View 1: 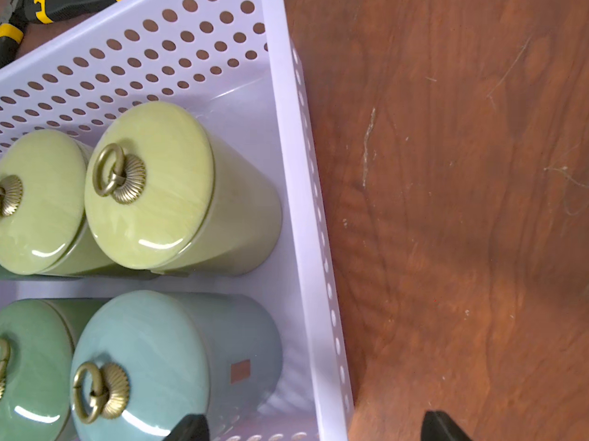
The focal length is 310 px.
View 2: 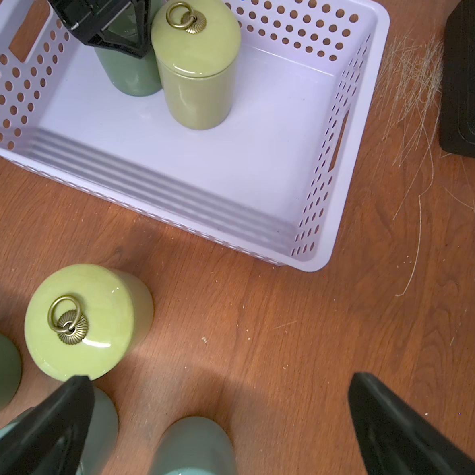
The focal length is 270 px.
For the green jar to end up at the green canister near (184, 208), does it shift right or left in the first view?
right
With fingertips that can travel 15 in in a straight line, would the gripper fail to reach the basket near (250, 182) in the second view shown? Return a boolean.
false
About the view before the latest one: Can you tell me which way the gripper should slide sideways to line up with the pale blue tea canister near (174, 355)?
left
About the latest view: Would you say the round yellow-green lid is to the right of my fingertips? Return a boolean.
false
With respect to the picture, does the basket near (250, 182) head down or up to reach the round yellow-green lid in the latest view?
up
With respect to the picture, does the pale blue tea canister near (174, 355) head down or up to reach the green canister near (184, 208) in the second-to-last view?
up
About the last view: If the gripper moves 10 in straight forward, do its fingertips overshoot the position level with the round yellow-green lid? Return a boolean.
true
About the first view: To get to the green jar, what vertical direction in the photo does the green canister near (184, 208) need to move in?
down
